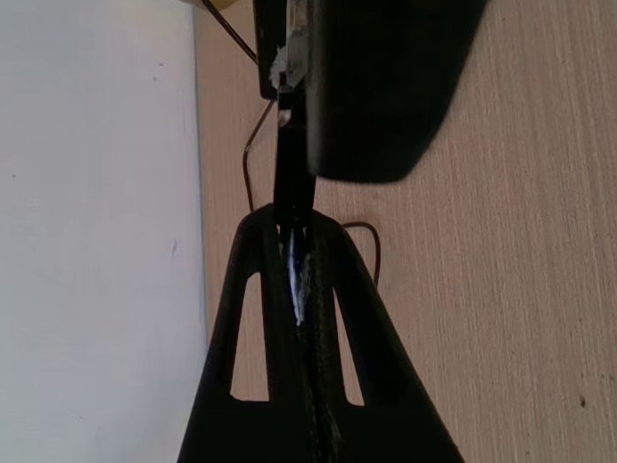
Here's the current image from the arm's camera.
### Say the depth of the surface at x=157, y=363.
507 millimetres

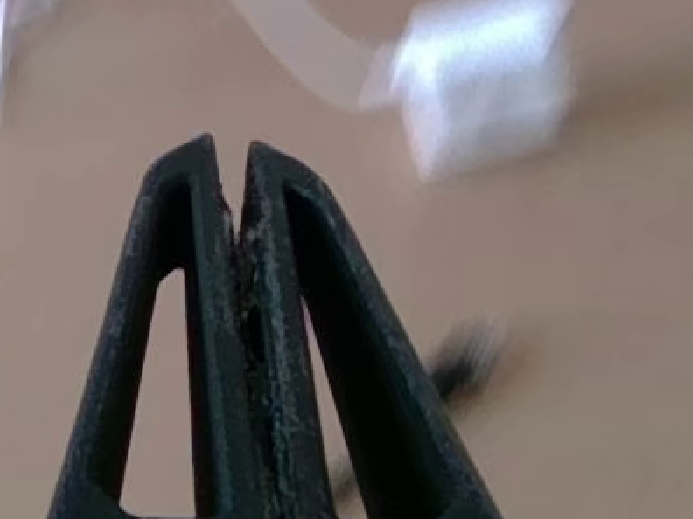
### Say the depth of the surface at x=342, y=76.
499 millimetres

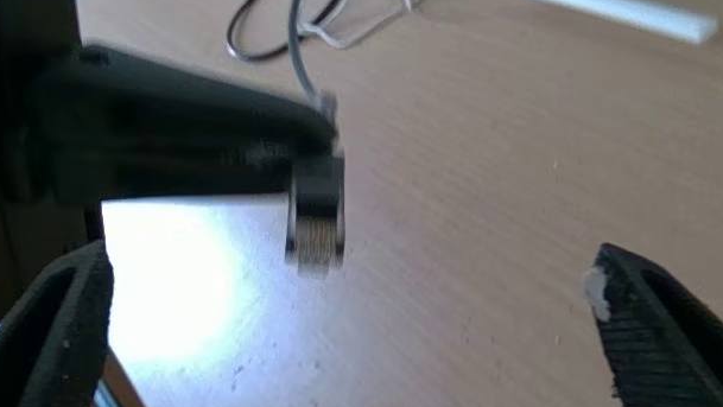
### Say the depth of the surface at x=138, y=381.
633 millimetres

